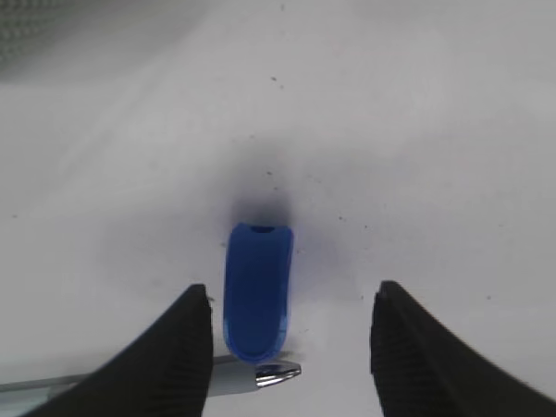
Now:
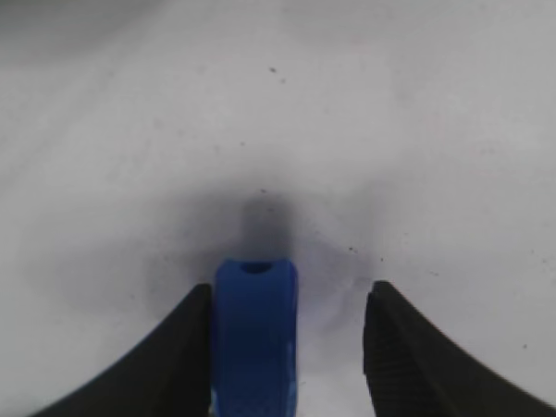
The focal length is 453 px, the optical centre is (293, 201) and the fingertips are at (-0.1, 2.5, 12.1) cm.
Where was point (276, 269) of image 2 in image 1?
[277, 231]
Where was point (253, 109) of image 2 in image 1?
[260, 108]
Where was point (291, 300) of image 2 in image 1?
[287, 254]
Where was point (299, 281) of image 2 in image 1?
[294, 240]
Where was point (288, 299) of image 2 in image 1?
[284, 253]
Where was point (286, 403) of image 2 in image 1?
[278, 330]
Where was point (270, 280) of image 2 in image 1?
[272, 239]
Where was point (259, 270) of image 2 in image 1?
[264, 231]
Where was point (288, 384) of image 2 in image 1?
[280, 316]
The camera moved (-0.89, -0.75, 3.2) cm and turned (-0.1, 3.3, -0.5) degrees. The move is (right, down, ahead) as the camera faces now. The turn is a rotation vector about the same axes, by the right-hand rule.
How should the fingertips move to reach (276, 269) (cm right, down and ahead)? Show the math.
Same point in image 1: (277, 231)
Lens distortion: small
Without the rotation = (277, 231) rotated by (0.1, -3.3, 0.5) degrees = (251, 230)
Parallax in y = 230 - 269 = -39 px
Pixels from centre = 230 - 201 = 29 px
Depth = (focal length * move down - pixels from centre * move ahead) / parallax = (453 * (-0.75) - 29 * 3.2) / (-39) = (-339.75 - 92.8) / (-39) = -432.55 / (-39) = 11.1 cm
Right of the camera = (x - centre x) * depth / focal length = (276 - 293) * 11.1 / 453 = -0.4 cm
Down from the camera = (y - centre y) * depth / focal length = (269 - 201) * 11.1 / 453 = 1.7 cm
From the fingertips = (right, down, depth) - fingertips = (-0.4, 1.7, 11.1) - (-0.1, 2.5, 12.1) = (-0.3, -0.8, -1.0) cm
Between the fingers? maybe
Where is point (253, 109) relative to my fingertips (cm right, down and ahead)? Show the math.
Same point in image 1: (260, 108)
Lens distortion: small
Without the rotation = (260, 108) rotated by (0.1, -3.3, 0.5) degrees = (234, 106)
Parallax in x = 234 - 253 = -19 px
Pixels from centre = 234 - 293 = -59 px
Depth = (focal length * move right - pixels from centre * move ahead) / parallax = (453 * (-0.89) - (-59) * 3.2) / (-19) = (-403.17 - (-188.8)) / (-19) = -214.37 / (-19) = 11.3 cm
Right of the camera = (x - centre x) * depth / focal length = (253 - 293) * 11.3 / 453 = -1.0 cm
Down from the camera = (y - centre y) * depth / focal length = (109 - 201) * 11.3 / 453 = -2.3 cm
From the fingertips = (right, down, depth) - fingertips = (-1.0, -2.3, 11.3) - (-0.1, 2.5, 12.1) = (-0.9, -4.8, -0.8) cm
Between the fingers? no
